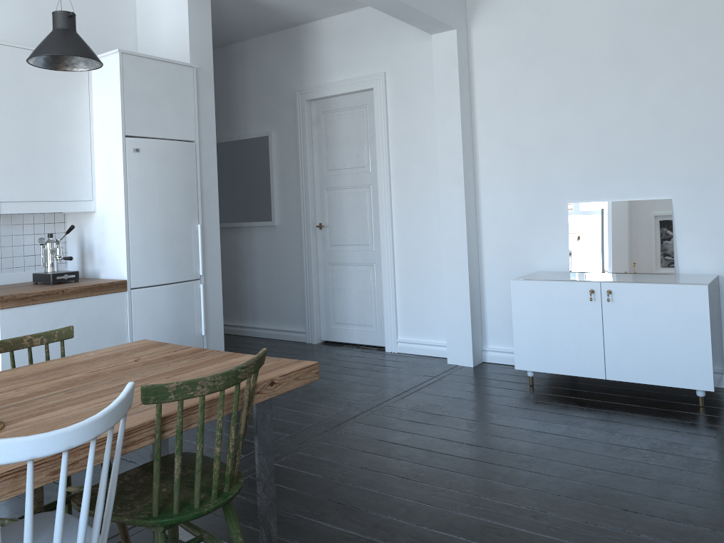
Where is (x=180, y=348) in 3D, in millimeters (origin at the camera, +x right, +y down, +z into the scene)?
(-752, 316, 2659)

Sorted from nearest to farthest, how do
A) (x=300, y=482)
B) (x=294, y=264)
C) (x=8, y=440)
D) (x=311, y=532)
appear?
(x=8, y=440), (x=311, y=532), (x=300, y=482), (x=294, y=264)

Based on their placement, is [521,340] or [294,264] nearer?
[521,340]

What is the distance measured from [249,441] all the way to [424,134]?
9.49 feet

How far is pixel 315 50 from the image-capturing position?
5.82 m

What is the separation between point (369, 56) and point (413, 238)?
1.69m

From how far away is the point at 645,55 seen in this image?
4184 millimetres

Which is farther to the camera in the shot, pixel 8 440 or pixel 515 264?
pixel 515 264

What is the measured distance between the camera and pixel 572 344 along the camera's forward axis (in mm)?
4162

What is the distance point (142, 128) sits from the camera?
13.5 ft

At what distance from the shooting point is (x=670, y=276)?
264 inches

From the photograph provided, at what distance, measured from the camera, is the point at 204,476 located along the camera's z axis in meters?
2.05

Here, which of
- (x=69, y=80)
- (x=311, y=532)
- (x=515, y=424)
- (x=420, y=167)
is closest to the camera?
(x=311, y=532)

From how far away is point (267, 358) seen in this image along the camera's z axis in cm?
241

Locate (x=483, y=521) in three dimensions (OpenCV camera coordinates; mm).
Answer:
(481, 980, 2622)

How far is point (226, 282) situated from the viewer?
22.4 feet

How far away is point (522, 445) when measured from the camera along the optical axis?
3.38m

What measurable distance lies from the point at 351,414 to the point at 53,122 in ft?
8.66

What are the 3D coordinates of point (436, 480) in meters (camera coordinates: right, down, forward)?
(0.34, 0.95, 3.01)

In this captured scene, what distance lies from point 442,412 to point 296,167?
3.07m

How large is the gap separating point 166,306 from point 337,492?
197cm

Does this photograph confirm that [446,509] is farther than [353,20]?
No

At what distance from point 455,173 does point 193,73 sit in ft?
6.98
